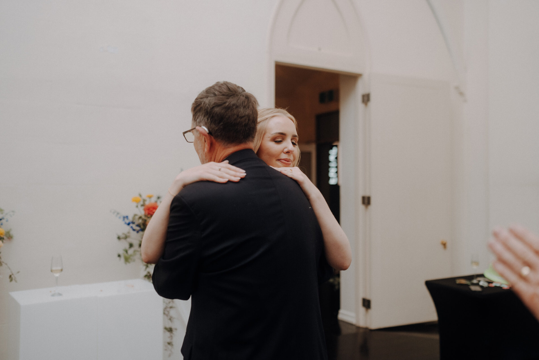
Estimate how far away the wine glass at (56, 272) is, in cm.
244.7
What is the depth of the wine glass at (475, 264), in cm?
315.2
